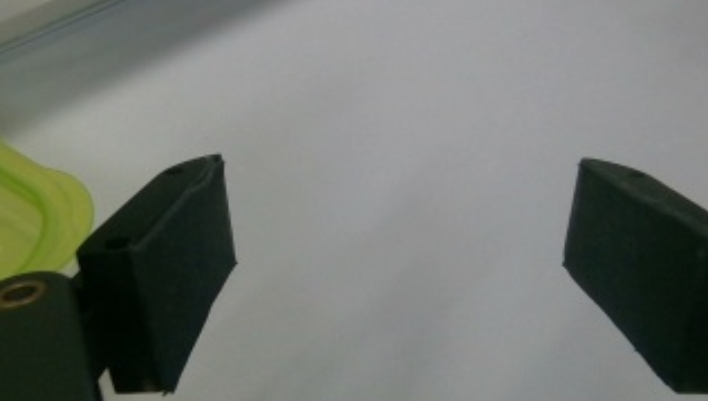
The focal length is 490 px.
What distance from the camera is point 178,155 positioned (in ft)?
0.643

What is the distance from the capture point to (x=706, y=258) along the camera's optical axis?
72mm

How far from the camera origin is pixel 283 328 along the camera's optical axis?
16.6 centimetres

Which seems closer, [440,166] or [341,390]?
[341,390]

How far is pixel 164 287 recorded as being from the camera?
0.260 ft

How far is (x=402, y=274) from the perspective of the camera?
177 millimetres

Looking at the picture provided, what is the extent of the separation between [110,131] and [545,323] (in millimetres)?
184

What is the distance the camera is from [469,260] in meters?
0.181

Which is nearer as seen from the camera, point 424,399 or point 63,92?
point 424,399

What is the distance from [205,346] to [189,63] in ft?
0.413

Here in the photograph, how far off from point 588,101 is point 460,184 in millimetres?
80

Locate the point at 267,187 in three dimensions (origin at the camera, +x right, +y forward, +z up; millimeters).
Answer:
(-34, 192, 5)

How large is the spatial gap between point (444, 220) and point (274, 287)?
0.227ft

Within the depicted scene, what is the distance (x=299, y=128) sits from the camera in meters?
0.206

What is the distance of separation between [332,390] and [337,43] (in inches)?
6.06

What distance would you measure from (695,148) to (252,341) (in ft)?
0.672

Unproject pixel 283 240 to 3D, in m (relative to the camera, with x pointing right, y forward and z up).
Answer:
(-0.026, 0.181, -0.015)

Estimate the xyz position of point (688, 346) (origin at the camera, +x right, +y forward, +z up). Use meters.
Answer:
(0.054, 0.076, -0.023)

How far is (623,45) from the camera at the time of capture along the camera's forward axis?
0.239m

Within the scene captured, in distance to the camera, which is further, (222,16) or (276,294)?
(222,16)

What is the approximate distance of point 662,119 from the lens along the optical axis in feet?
0.715
